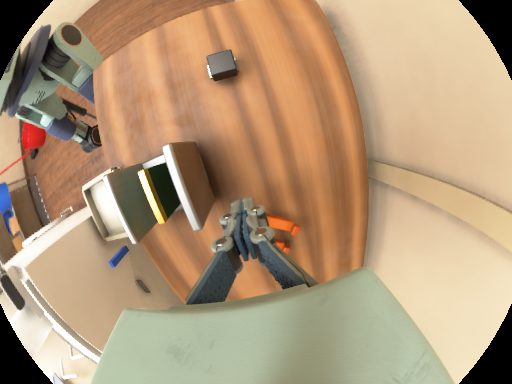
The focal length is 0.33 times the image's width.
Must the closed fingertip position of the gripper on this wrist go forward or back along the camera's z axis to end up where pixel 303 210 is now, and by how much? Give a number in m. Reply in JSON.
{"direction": "forward", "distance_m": 0.061}

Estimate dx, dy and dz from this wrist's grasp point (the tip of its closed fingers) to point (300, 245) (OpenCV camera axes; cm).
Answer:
(8.0, 6.0, 7.9)

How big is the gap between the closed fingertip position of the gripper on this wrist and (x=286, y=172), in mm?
82

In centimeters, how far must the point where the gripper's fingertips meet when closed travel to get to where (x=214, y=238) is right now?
9.2

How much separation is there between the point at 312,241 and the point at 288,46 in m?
0.286

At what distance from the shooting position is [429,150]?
113 millimetres

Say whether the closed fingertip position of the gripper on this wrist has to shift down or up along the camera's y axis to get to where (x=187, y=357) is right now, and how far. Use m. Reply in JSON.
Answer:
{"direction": "down", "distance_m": 0.017}

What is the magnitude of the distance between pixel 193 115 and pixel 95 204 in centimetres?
23.2

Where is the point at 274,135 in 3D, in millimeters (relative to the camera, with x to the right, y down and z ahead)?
(23, -69, 196)

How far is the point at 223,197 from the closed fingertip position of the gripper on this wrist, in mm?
59

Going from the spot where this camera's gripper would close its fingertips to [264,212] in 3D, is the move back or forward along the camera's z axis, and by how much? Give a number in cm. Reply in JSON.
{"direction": "back", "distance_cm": 2.5}

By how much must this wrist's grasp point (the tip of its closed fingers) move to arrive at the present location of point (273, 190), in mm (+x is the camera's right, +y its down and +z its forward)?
(34, -26, 49)

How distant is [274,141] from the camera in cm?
19.8

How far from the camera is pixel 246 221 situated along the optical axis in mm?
129

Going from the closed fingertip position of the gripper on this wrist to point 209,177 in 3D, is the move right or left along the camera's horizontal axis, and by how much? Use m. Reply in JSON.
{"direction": "left", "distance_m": 0.048}

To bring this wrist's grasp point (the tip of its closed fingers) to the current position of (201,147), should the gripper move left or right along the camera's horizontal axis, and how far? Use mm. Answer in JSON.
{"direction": "left", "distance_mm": 56}

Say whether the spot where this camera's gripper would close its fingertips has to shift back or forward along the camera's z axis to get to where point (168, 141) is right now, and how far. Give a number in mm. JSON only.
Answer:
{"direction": "forward", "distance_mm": 19}

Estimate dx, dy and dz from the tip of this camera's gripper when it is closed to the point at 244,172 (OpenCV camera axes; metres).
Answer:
(-0.003, -0.048, 0.039)

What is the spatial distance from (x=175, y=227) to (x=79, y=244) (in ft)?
0.584

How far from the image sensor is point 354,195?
229 mm
